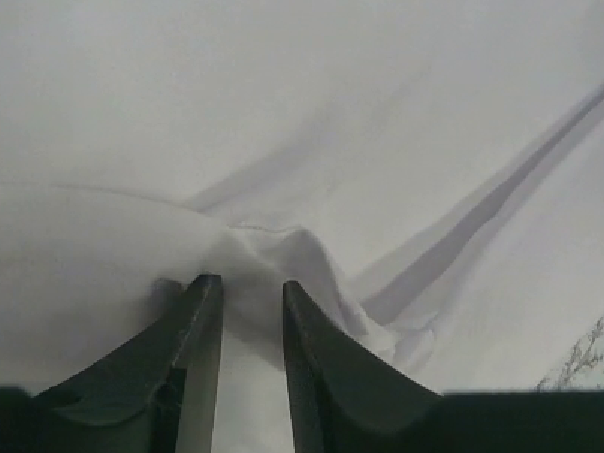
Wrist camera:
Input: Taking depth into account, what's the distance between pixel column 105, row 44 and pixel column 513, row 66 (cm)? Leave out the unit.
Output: 14.0
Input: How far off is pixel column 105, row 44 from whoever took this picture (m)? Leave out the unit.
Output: 0.125
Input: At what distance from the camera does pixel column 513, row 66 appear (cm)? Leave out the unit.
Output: 20.4
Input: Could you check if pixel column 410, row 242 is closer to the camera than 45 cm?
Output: Yep.
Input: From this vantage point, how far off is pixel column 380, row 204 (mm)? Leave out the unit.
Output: 184
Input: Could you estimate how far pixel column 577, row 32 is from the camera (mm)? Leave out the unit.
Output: 219
